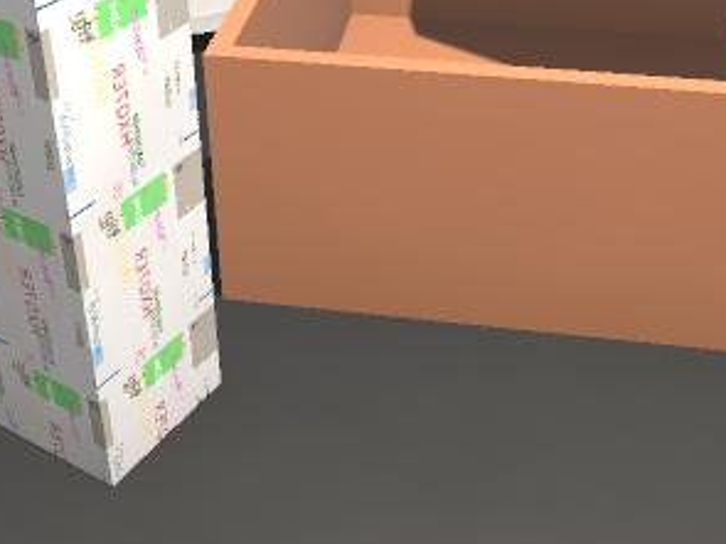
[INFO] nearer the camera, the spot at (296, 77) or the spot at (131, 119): spot at (131, 119)
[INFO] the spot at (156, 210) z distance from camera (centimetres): 39
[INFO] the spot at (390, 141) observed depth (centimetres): 45
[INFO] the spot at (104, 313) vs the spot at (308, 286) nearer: spot at (104, 313)
